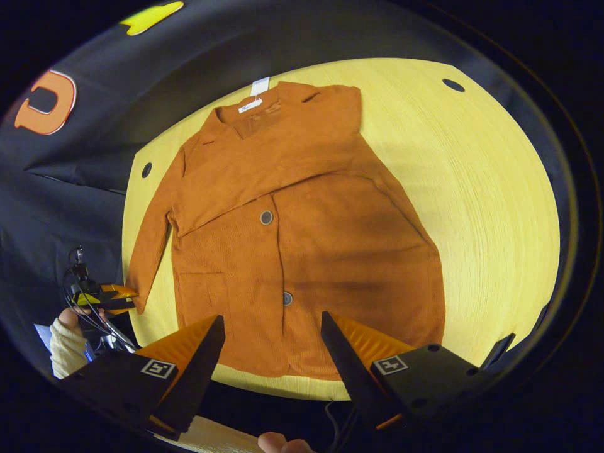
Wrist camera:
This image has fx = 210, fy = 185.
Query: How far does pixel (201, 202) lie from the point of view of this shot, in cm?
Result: 33.9
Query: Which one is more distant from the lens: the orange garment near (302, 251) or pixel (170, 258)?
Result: pixel (170, 258)
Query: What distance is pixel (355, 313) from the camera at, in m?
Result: 0.240
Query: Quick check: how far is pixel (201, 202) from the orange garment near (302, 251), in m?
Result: 0.220
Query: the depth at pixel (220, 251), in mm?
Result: 314
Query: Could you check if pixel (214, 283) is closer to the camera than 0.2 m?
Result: no
